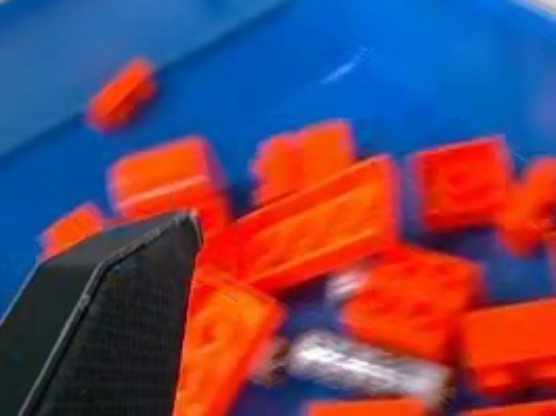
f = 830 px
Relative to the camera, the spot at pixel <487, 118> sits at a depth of 277 millimetres.
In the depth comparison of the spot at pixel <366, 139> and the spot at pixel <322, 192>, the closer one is the spot at pixel <322, 192>.
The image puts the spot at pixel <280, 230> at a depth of 261 millimetres.
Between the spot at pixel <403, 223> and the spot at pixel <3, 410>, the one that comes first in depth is the spot at pixel <3, 410>.
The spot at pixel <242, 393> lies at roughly 232 millimetres from the camera.
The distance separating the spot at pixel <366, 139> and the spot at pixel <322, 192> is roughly 50 millimetres.
